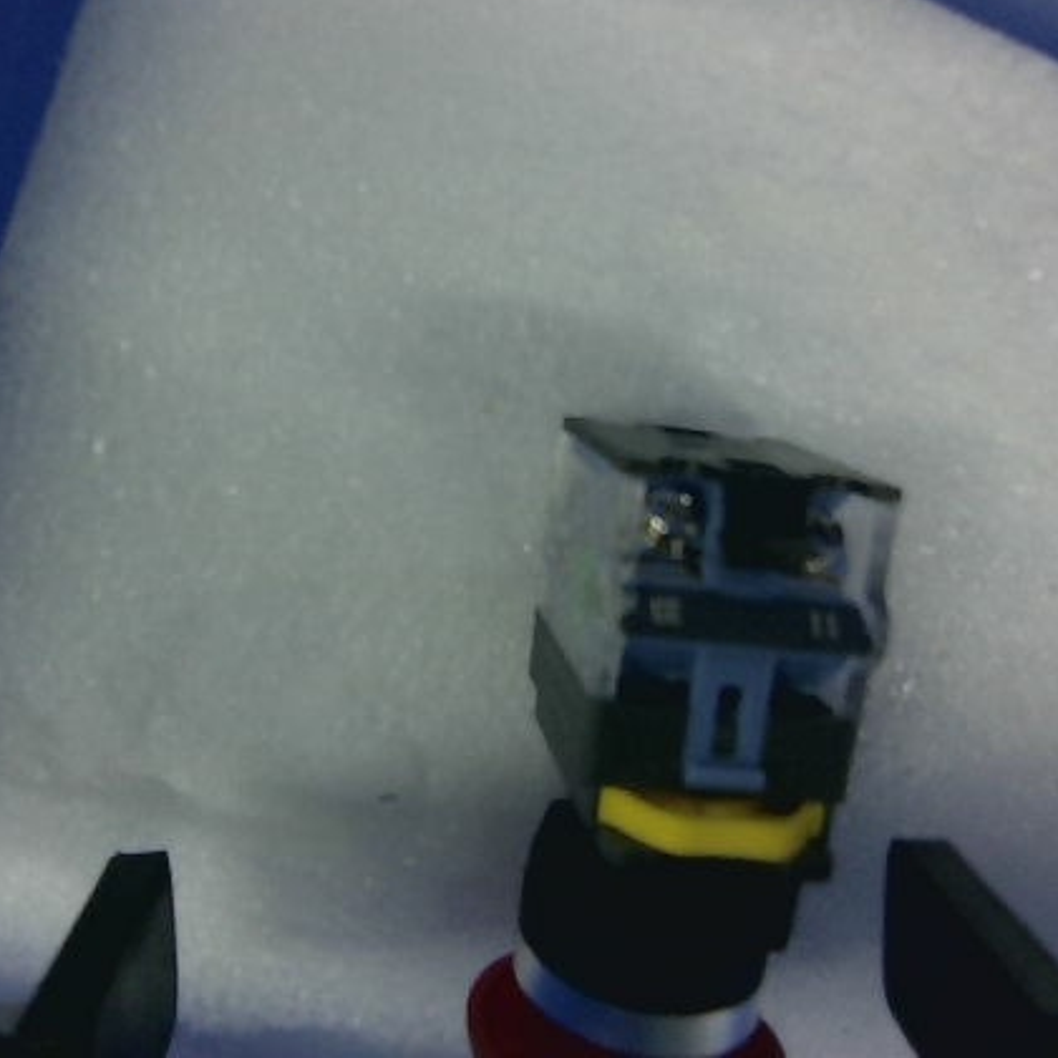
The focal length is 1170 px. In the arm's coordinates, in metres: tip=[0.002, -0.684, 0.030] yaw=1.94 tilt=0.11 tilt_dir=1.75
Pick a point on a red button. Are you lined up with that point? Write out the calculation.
Red button: at (714, 608)
Where the gripper would land: (520, 876)
Error right in the picture ~ 0.014 m
Error up in the picture ~ 0.047 m
Picture right, in the arm's axes = (cos(yaw), sin(yaw)) = (cos(1.94), sin(1.94)) = (-0.361, 0.933)
Picture up, in the arm's axes = (-sin(yaw), cos(yaw)) = (-0.933, -0.361)
Move = error right * picture right + error up * picture up = 0.014 * (-0.361, 0.933) + 0.047 * (-0.933, -0.361) = (-0.049, -0.004) m
New position = tip + move = (0.002, -0.684) + (-0.049, -0.004) = (-0.047, -0.688) m
Distance to move = sqrt((-0.049)**2 + (-0.004)**2) = 0.049 m
Lined up (within 0.02 m)? 0.049 >= 0.02, so no
